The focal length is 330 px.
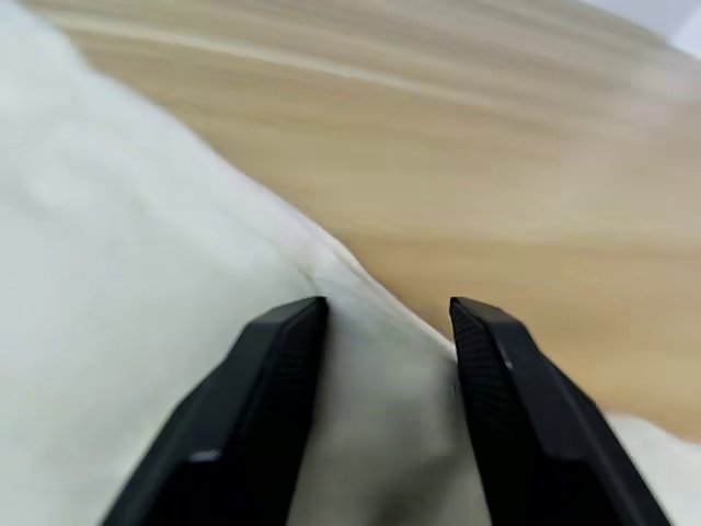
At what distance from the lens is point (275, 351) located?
66 millimetres

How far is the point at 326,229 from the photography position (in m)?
0.122

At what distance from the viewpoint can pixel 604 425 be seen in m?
0.060

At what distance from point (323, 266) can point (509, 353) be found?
60 millimetres

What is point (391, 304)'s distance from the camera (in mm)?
103

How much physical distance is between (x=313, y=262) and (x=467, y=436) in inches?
2.57

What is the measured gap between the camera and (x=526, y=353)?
67mm

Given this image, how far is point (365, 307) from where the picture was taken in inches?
3.90

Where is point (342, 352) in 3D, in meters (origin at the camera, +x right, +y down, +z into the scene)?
(-0.003, 0.020, 0.093)

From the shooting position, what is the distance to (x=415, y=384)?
0.088m

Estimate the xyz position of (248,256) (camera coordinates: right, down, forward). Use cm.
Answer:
(-3.4, -0.8, 10.7)

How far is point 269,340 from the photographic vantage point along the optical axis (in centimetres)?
6.9

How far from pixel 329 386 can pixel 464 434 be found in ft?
0.119

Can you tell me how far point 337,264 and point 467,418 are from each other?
5.7cm

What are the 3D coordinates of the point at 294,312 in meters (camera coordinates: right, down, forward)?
(-0.014, 0.008, 0.079)

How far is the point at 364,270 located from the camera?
0.359 ft
